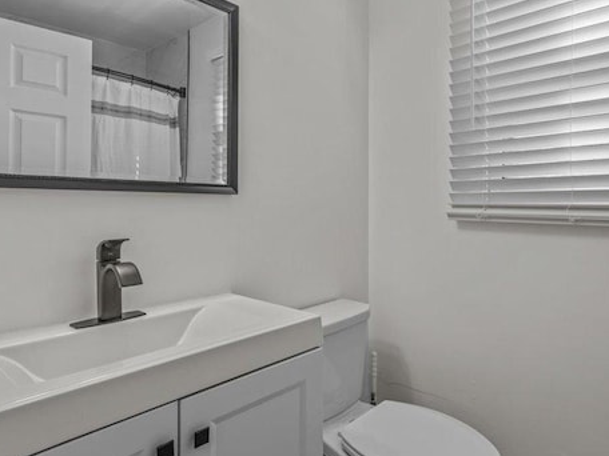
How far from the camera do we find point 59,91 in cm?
109

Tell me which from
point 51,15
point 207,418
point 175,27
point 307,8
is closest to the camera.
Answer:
point 207,418

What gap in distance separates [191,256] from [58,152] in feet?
1.46

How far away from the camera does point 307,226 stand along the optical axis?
1.69m

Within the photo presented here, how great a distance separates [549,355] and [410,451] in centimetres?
60

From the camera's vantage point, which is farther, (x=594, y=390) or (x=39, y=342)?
(x=594, y=390)

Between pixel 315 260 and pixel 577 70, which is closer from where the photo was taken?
pixel 577 70

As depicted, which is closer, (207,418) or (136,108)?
(207,418)

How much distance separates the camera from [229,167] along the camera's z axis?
141 centimetres

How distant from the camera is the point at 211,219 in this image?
1397mm

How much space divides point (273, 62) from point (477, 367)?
54.2 inches

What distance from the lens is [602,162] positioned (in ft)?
4.19

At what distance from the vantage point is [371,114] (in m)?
1.94

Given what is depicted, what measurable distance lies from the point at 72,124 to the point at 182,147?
0.29 m

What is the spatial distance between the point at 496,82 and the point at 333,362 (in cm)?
117

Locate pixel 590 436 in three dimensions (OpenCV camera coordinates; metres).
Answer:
(0.93, 0.68, 1.36)

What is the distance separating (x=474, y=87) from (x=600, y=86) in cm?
43

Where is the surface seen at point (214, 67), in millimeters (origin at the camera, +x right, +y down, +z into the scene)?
(-277, -503, 1370)

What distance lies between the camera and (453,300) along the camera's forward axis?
1705mm

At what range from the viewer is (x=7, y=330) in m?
1.06

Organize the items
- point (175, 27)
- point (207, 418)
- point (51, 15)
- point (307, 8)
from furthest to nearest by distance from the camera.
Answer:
1. point (307, 8)
2. point (175, 27)
3. point (51, 15)
4. point (207, 418)

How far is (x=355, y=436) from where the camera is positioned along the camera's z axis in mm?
1368

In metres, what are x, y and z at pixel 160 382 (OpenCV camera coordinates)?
(-0.26, 0.28, 0.84)
